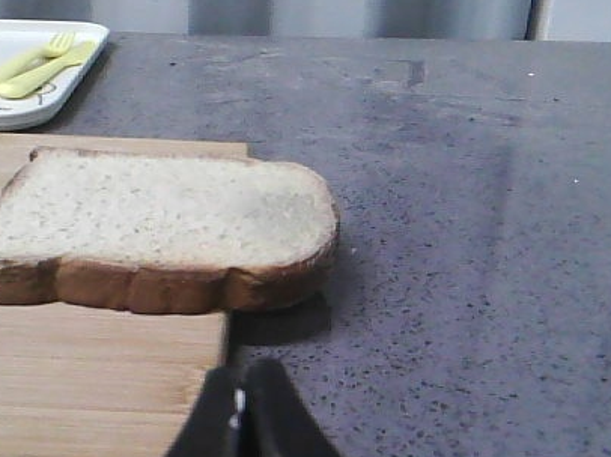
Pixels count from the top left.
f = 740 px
Input: How much more must the gripper move forward for its fingers to be level with the bread?
Output: 15.8 cm forward.
Input: Which side of the fingers is the bread on, and how far over?
Output: Something like 3.7 cm left.
